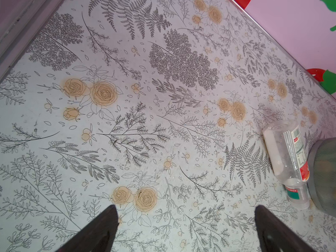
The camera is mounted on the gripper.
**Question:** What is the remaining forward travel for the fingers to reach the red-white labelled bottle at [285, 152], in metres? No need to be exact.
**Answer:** 0.19

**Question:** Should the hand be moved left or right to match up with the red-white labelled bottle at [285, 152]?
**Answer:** right

